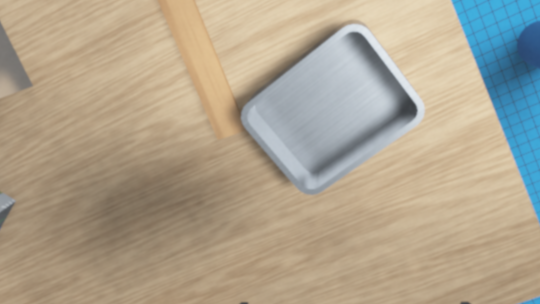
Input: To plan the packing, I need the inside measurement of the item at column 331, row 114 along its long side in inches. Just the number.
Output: 3
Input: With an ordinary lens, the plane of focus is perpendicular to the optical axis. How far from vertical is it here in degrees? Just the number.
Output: 68
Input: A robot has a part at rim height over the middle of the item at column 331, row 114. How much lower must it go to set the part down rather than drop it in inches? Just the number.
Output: 1
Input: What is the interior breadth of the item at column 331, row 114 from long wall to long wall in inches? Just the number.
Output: 3
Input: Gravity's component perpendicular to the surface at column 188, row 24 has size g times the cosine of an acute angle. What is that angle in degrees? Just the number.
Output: 0
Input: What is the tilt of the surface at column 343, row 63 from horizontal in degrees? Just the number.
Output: 0
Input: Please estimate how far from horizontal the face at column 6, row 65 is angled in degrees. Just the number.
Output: 90
